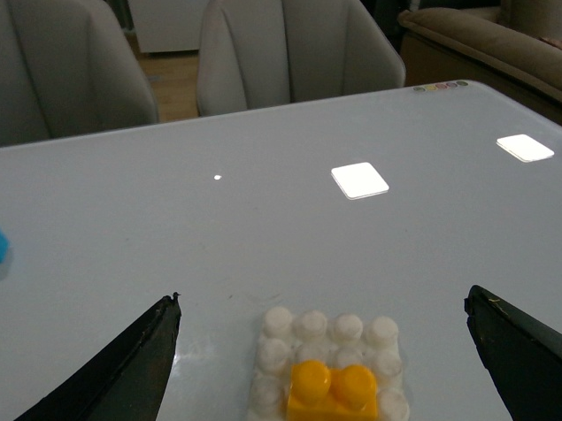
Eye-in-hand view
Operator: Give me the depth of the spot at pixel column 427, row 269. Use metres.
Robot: 0.394m
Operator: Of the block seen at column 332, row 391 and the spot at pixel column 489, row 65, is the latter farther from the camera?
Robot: Yes
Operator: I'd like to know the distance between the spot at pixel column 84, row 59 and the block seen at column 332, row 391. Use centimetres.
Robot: 73.8cm
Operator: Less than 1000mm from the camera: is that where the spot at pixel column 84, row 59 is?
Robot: Yes
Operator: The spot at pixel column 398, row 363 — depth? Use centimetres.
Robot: 28.7cm
